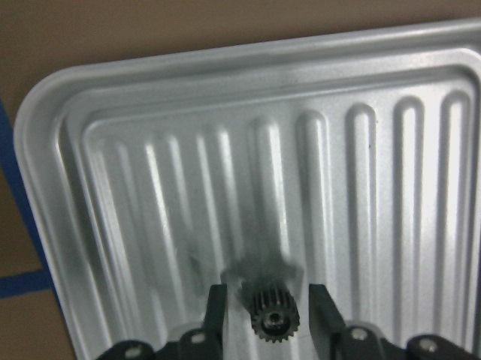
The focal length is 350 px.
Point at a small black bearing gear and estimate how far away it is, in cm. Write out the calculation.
Pixel: (274, 315)
Endpoints: (251, 320), (296, 308)
Size in pixels = sqrt((296 - 251)^2 + (320 - 308)^2) = 47 px
Physical size ≈ 2.0 cm
Depth = focal length * physical size / size in pixels = 350 * 2.0 / 47 = 14.9 cm
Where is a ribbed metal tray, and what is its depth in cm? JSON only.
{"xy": [323, 151], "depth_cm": 14.7}
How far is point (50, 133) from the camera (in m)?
0.134
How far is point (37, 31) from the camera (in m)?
0.129
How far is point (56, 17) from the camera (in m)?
0.128
